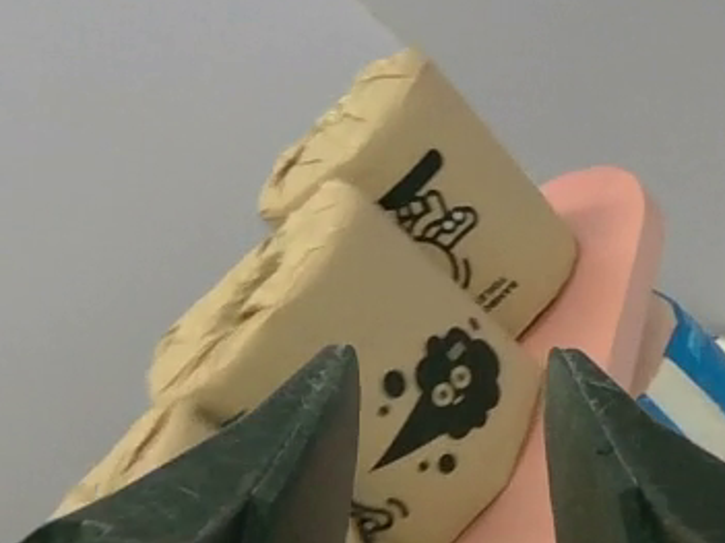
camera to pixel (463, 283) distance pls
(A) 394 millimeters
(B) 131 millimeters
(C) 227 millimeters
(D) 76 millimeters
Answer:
A
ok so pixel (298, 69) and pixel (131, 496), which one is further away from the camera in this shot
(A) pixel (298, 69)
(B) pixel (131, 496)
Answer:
A
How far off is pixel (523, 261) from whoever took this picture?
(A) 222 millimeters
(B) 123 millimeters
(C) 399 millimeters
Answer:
C
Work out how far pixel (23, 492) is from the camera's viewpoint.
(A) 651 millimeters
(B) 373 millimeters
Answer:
A
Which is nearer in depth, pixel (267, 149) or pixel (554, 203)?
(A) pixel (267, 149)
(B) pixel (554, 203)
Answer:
B
